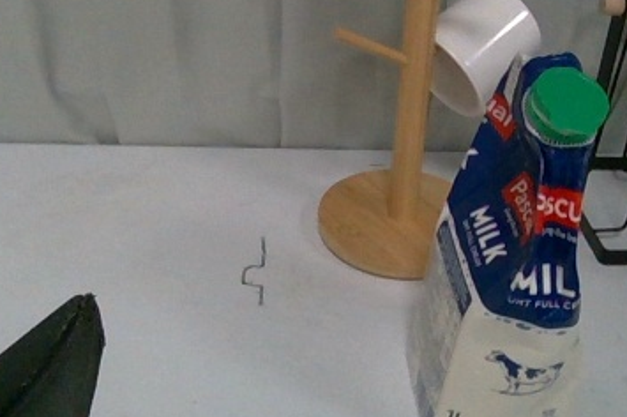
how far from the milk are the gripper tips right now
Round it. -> 9 inches
